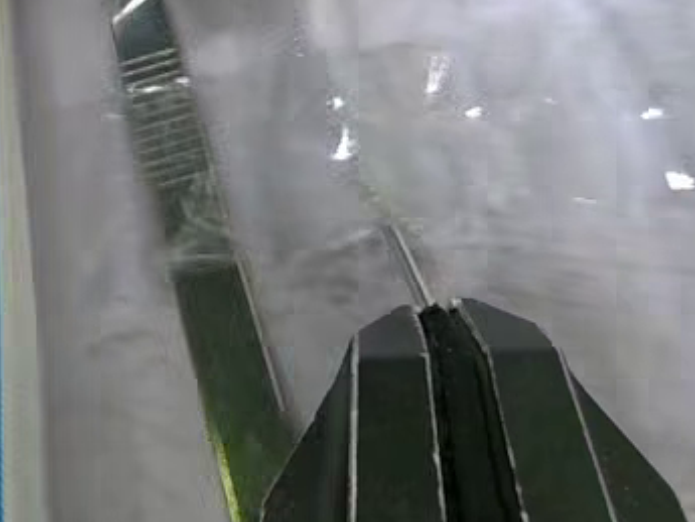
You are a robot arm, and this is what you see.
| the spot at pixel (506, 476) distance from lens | 6.3 centimeters |
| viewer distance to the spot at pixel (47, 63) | 11.8 centimeters |
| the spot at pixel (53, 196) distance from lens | 11.2 centimeters |
